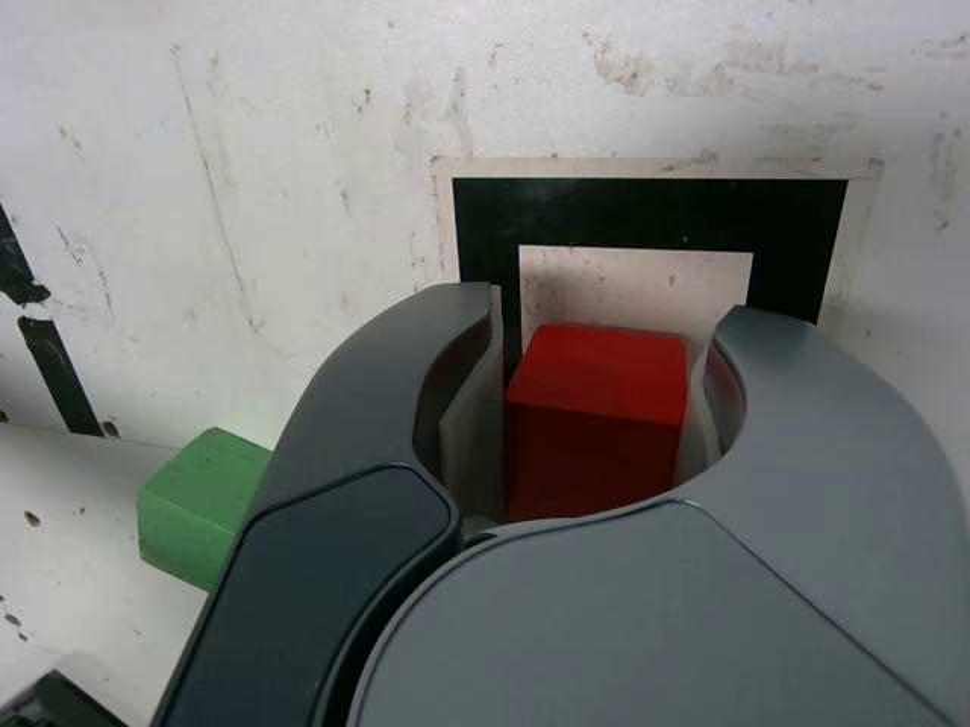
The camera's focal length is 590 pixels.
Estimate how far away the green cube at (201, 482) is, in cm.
21.2
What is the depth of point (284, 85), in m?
0.161
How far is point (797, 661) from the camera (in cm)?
5.1
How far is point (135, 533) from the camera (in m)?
0.286
